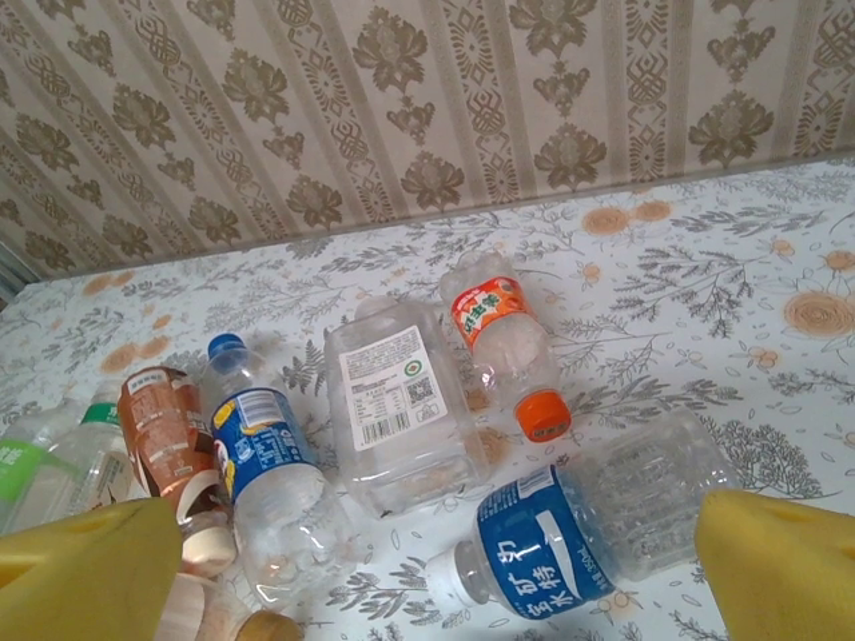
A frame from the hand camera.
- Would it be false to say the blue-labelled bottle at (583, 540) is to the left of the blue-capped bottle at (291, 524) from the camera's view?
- Yes
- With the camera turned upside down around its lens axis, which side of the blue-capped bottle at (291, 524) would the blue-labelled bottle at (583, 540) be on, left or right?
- Left
